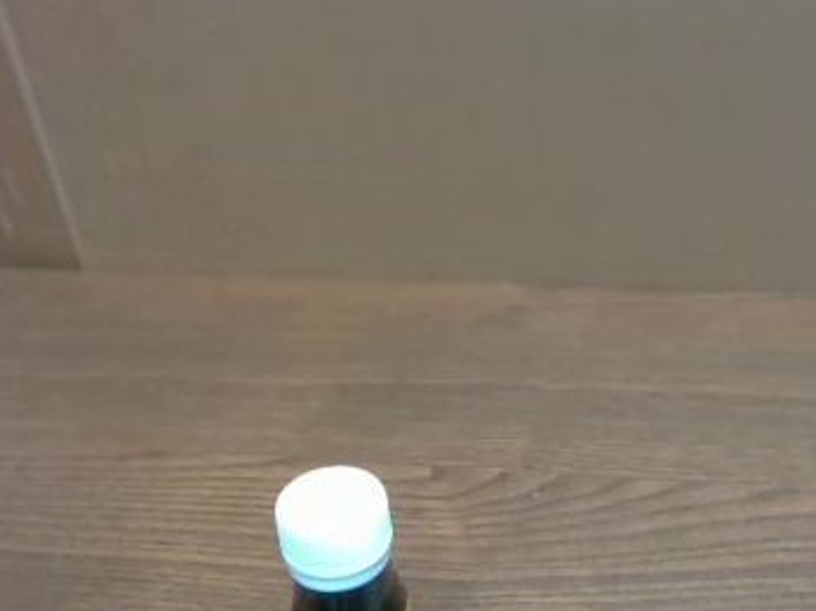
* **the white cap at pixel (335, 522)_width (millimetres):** 28
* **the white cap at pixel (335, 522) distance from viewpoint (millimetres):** 196
